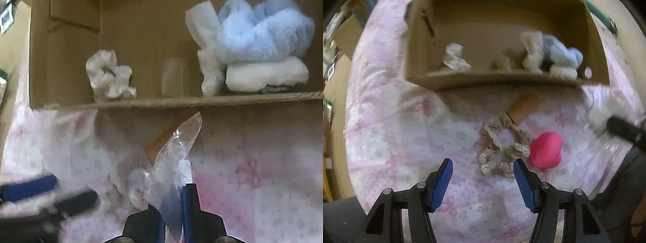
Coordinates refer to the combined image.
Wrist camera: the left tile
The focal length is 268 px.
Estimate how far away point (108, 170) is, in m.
0.263
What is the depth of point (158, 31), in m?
0.274
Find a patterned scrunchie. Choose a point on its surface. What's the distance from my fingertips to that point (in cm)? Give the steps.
Where the fingertips would meet: pixel (176, 198), depth: about 12.9 cm
Patterned scrunchie: pixel (108, 75), depth: about 27.1 cm
Forward = object depth - fingertip depth = 27.1 - 12.9 = 14.2 cm
Right of the fingertips: about -7.0 cm
Down from the fingertips: about -8.8 cm
Distance = sqrt(forward^2 + right^2 + down^2) = sqrt(14.2^2 + (-7.0)^2 + (-8.8)^2) = 18.1 cm
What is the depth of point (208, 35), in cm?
21.5
